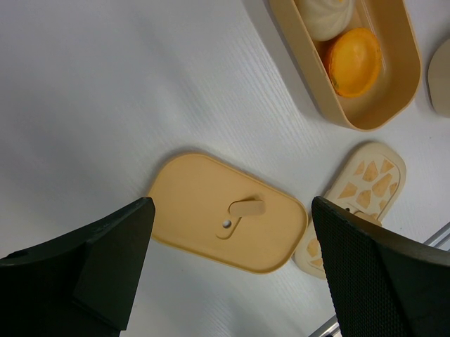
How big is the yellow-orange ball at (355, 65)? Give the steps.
True span ≈ 6.4 cm
Opposite edges: (344, 33), (365, 92)
Apparent span = √((365 − 344)² + (92 − 33)²) = 63 px
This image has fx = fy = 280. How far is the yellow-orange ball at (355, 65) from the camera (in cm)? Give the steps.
Distance from the camera = focal length × true span ÷ apparent span = 280 × 6.4 ÷ 63 = 28.4 cm
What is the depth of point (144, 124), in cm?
24.8
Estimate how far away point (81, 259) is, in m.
0.08
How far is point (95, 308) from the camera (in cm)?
8.9
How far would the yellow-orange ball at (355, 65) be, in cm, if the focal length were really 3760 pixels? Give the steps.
Distance from the camera = focal length × true span ÷ apparent span = 3760 × 6.4 ÷ 63 = 382.0 cm
